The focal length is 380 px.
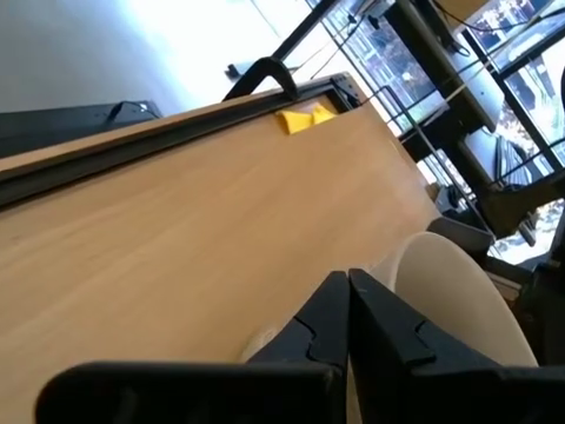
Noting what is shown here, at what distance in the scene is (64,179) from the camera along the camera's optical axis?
31.3 cm

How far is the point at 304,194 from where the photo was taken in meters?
0.26

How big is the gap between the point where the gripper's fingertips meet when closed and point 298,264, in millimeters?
116

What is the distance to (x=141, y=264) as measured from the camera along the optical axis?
16.3cm

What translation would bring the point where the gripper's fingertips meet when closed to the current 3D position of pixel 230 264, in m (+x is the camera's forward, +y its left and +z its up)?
(0.084, 0.042, -0.006)

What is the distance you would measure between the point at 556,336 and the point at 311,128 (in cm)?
21.8

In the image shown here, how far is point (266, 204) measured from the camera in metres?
0.23

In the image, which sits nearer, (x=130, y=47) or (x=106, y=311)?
(x=106, y=311)

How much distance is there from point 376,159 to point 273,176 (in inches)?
6.06

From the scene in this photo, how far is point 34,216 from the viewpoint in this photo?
0.29 meters

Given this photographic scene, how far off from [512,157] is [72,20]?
1803mm

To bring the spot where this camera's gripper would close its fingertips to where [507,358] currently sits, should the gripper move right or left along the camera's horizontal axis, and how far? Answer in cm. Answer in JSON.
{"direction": "right", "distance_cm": 7.4}

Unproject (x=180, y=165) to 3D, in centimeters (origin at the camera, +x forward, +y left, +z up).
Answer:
(40.6, 10.6, 4.8)

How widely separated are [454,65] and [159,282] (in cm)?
99.8

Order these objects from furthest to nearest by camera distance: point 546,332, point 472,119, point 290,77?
point 472,119
point 290,77
point 546,332

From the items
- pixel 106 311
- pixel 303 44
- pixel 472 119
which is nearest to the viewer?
pixel 106 311

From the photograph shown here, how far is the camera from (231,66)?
2240 mm

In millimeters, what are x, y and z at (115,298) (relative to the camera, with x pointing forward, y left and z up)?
(150, 64, -33)

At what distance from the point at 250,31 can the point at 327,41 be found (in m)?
0.53

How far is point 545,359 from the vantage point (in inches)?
6.94

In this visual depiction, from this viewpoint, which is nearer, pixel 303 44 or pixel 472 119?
pixel 472 119

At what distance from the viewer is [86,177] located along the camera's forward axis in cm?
33.1

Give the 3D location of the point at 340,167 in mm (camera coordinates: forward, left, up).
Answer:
(313, -48, 36)

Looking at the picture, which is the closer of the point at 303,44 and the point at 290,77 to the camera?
the point at 290,77

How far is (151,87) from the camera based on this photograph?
1758 mm

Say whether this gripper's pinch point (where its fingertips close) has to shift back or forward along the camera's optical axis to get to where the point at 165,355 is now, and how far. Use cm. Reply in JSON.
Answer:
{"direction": "forward", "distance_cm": 4.2}

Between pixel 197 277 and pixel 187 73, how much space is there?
198.5cm
